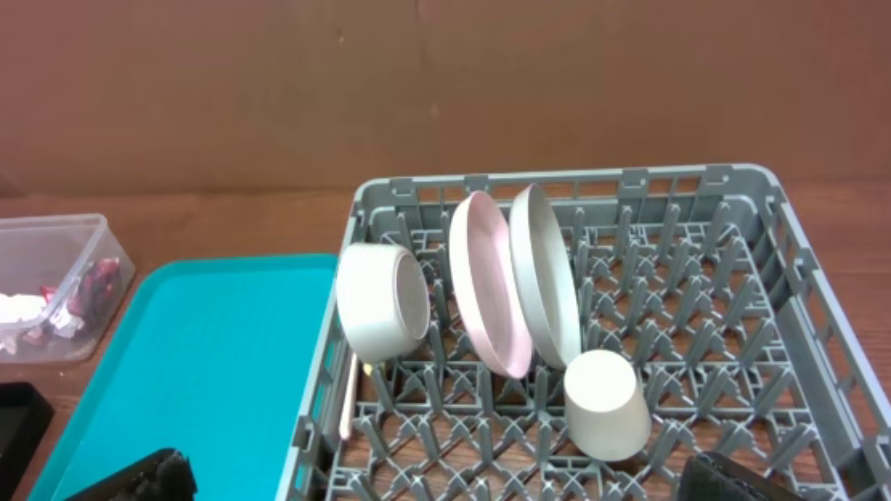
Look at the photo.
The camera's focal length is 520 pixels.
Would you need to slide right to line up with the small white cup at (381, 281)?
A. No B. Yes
A
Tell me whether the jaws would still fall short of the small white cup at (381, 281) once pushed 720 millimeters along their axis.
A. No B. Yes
A
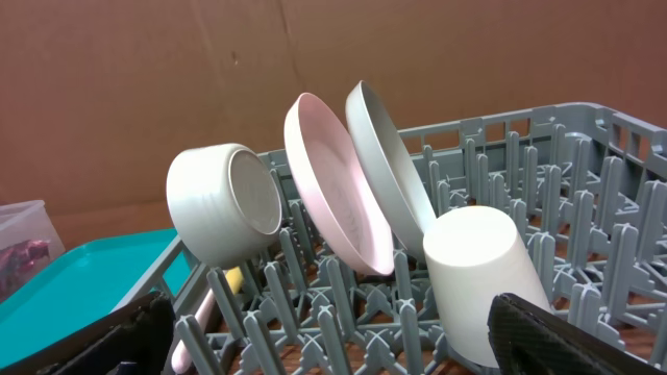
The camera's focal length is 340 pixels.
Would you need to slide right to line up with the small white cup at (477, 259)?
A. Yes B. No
A
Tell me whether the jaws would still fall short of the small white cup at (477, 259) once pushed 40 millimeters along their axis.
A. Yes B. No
A
